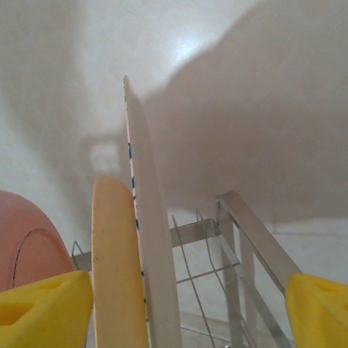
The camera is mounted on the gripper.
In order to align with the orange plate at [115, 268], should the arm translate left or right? left
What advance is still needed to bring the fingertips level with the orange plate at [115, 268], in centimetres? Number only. 4.1
